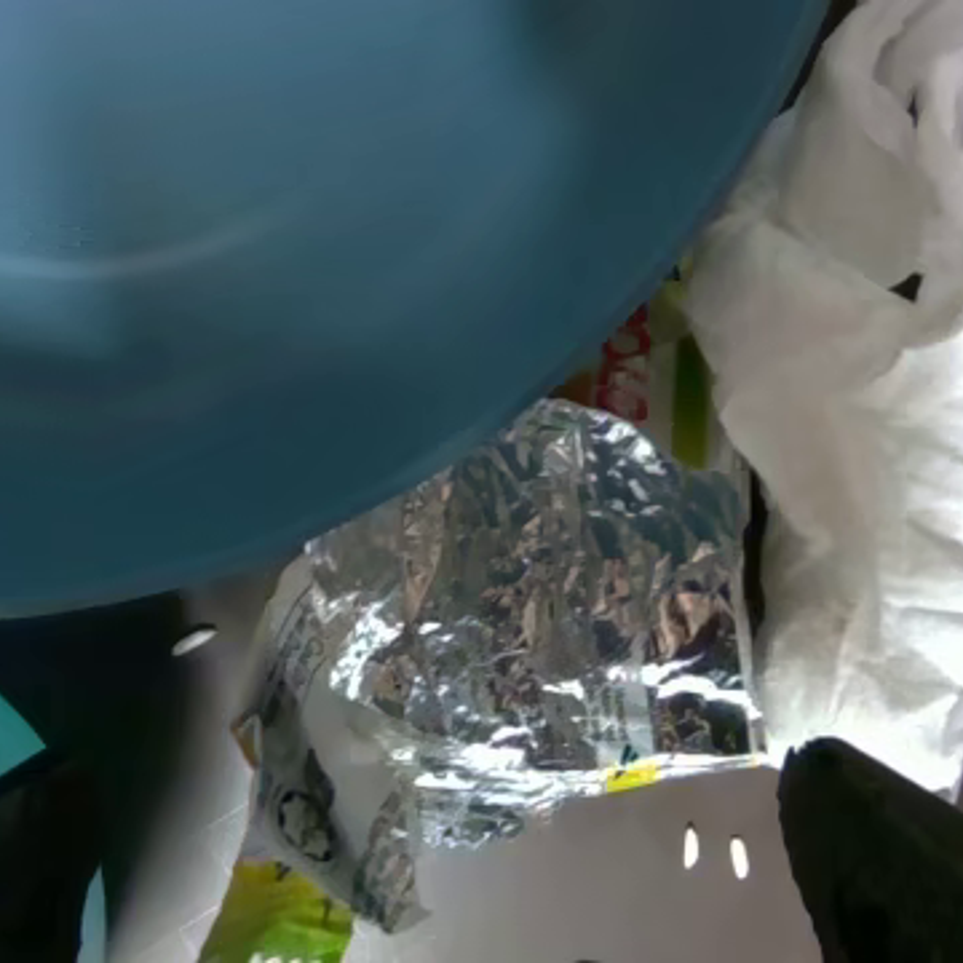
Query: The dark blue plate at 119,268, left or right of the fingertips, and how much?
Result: 49 mm left, roughly.
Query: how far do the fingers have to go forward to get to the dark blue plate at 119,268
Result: Something like 64 mm.
